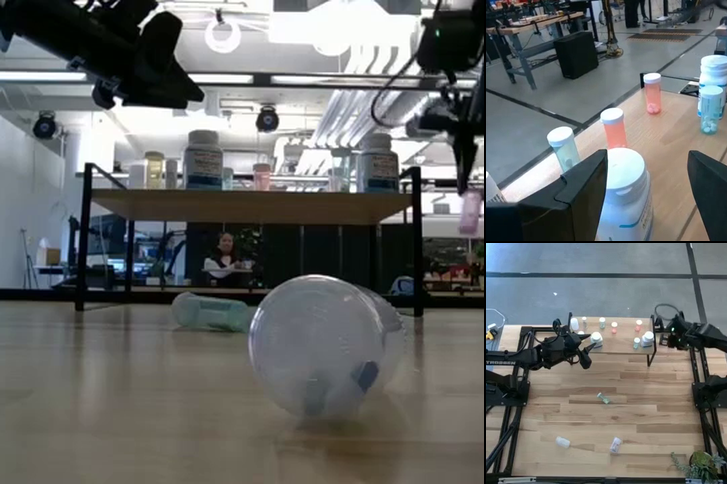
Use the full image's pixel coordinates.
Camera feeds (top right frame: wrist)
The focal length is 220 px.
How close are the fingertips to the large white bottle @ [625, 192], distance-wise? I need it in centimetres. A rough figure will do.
About 4 cm straight-line.
